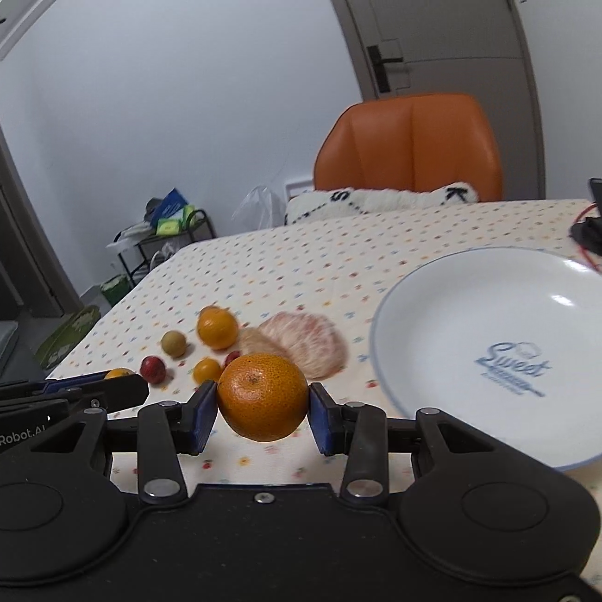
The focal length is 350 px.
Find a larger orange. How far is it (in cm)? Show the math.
Location: (263, 389)
Edge pixels: (219, 397), (307, 397)
Size in pixels = 307 − 219 = 88 px
True size ≈ 3.4 cm
Distance = focal length × true size / size in pixels = 350 × 3.4 / 88 = 13.5 cm
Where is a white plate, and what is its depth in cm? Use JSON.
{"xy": [507, 339], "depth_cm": 20.7}
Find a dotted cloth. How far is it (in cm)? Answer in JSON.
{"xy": [335, 268], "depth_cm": 38.2}
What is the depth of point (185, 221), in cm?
183.0
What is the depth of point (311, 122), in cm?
151.1
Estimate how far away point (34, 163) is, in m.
2.130
